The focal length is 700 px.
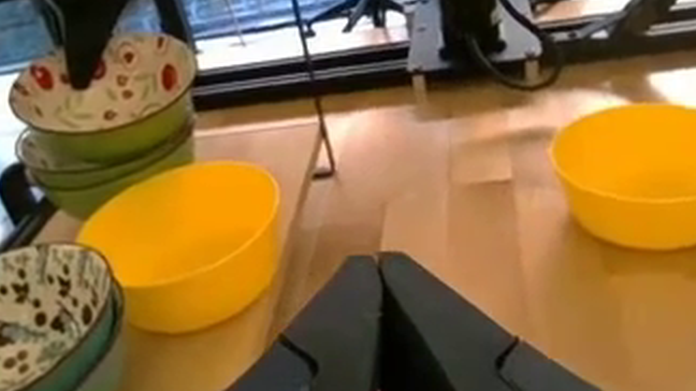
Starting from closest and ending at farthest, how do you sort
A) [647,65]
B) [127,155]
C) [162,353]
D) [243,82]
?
[162,353] < [127,155] < [647,65] < [243,82]

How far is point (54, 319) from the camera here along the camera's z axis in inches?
13.84

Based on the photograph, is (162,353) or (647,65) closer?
(162,353)

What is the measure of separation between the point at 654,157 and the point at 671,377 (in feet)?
0.58

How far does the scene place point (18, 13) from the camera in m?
3.24

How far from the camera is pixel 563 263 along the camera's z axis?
43.5 centimetres

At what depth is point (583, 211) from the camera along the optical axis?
17.21 inches

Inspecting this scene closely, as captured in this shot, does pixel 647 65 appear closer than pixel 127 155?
No

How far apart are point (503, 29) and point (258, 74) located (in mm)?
258

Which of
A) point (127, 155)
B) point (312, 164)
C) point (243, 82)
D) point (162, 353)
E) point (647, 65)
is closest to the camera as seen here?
point (162, 353)

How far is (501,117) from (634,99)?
0.354 feet

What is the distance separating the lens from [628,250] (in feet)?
1.43

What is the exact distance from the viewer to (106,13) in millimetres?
455

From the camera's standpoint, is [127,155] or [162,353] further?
[127,155]

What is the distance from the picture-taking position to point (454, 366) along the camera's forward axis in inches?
2.75

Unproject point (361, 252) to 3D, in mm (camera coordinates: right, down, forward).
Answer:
(9, 39, 485)

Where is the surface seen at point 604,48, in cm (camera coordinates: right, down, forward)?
(23.7, -13.7, 65.1)

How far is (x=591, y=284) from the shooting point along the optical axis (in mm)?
417

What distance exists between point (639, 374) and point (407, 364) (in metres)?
0.32

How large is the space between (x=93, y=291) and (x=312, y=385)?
0.30m

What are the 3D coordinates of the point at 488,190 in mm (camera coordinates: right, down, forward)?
(103, -4, 518)

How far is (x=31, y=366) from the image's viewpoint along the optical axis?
341 mm

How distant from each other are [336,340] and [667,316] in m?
0.36
